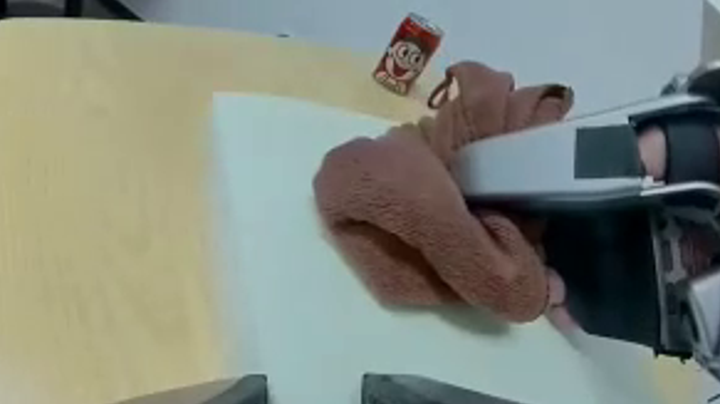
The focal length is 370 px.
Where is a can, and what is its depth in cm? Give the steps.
Location: (409, 55)
Endpoints: (386, 88), (426, 23)
Span in the image = √((426 - 386)² + (88 - 23)²) = 76 px
Real span ≈ 8.8 cm
Distance from the camera = focal length × real span / span in the image = 370 × 8.8 / 76 = 42.8 cm
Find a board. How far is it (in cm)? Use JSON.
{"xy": [275, 234], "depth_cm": 14.6}
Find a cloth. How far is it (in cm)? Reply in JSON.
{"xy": [424, 214], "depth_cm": 13.4}
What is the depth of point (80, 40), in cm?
27.2
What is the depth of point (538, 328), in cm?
16.6
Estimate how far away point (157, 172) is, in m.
0.218
